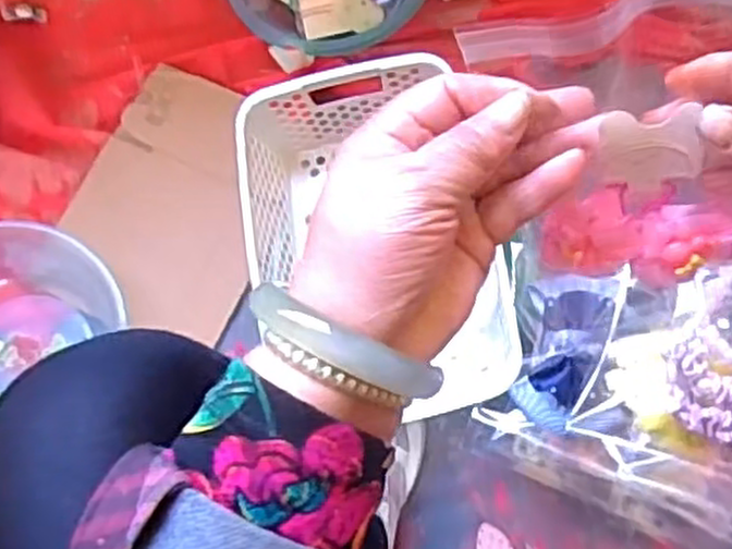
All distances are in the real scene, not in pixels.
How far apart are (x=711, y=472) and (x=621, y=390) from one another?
0.070m

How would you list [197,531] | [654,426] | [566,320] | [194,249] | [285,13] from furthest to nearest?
[285,13]
[194,249]
[566,320]
[654,426]
[197,531]

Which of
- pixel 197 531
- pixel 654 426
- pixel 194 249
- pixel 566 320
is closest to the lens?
pixel 197 531

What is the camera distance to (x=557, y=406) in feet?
1.752

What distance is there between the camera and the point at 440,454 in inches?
30.49

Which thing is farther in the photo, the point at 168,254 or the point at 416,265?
the point at 168,254

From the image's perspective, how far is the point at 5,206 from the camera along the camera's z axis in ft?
2.860

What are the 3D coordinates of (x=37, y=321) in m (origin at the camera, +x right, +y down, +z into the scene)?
(-0.315, 0.043, 0.860)

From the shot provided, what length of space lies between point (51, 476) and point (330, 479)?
0.411ft

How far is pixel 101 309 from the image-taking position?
81.7cm

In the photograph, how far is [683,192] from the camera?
0.319 meters

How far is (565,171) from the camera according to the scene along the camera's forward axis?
29.9 cm

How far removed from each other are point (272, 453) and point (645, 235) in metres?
0.169

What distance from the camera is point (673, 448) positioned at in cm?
48.2

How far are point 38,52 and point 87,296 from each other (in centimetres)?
29.1

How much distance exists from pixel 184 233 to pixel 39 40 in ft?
1.017

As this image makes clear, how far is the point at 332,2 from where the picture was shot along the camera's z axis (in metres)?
0.873

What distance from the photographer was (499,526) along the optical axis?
751 mm

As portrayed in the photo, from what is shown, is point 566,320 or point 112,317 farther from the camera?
point 112,317

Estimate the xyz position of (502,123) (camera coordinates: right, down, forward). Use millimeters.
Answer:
(50, -55, 292)

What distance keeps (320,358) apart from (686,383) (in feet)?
0.931

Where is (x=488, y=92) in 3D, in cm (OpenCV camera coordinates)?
(4.6, -6.9, 30.3)
